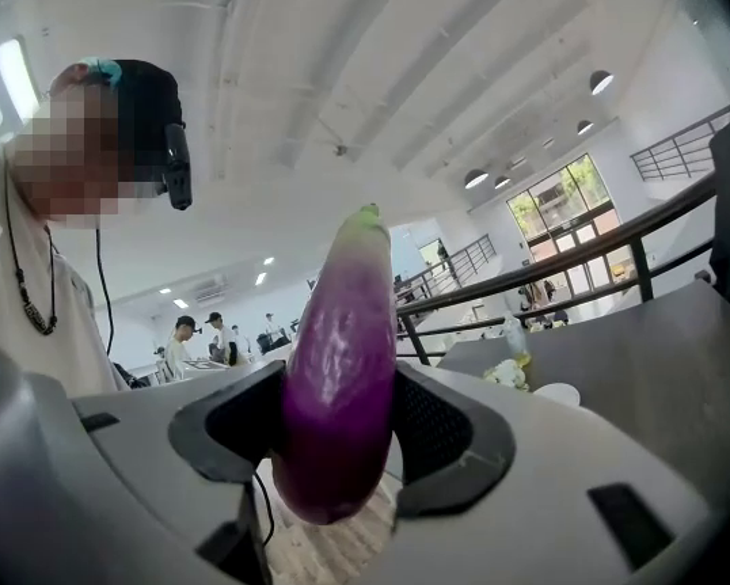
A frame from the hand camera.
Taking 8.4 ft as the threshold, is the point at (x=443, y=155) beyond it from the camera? yep
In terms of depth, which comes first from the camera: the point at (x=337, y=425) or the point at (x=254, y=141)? point at (x=337, y=425)
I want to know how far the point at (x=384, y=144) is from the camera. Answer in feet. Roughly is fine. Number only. 11
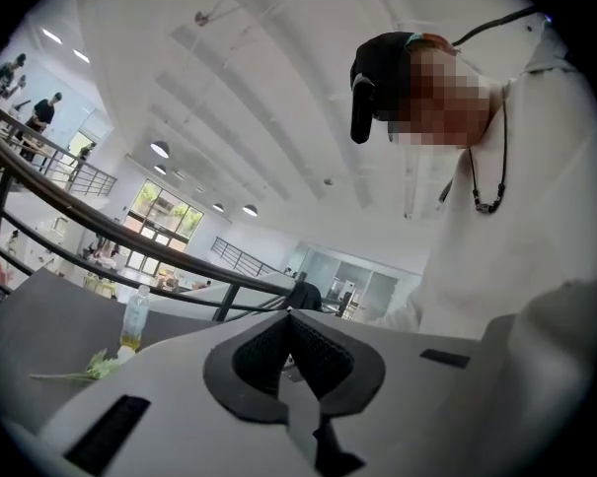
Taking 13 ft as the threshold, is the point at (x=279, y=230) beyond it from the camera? yep
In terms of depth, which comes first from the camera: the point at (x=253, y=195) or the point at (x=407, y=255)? point at (x=407, y=255)
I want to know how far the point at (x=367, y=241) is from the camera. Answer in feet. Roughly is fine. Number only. 12
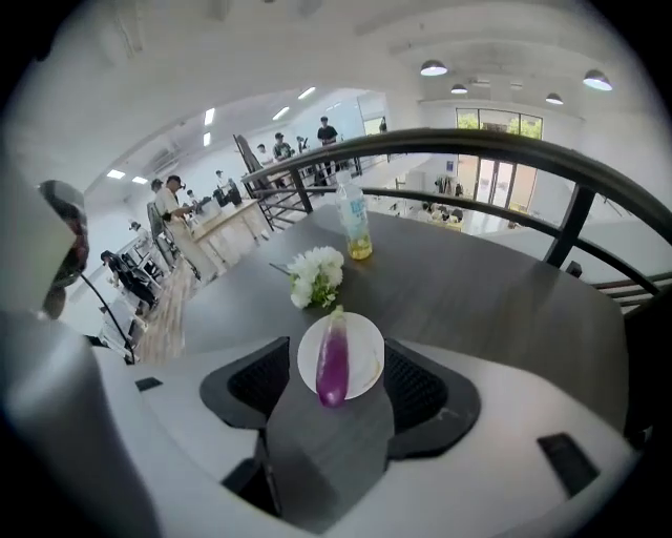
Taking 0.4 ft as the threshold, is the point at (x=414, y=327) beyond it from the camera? yep
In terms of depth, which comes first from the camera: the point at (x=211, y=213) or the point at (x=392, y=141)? point at (x=392, y=141)
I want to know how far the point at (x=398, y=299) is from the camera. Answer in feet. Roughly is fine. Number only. 1
